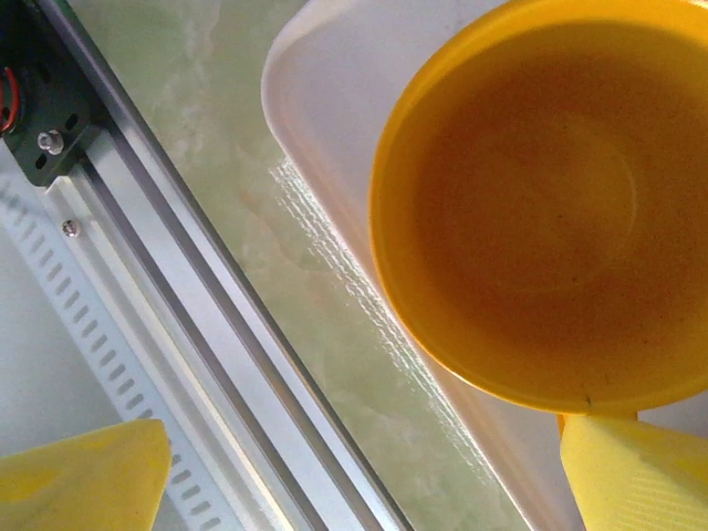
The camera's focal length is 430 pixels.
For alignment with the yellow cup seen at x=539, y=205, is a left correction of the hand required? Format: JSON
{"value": false}
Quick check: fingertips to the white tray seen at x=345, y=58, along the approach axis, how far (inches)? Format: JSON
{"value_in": 5.5}
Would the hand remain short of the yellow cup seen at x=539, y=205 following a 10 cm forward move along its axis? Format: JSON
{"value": false}
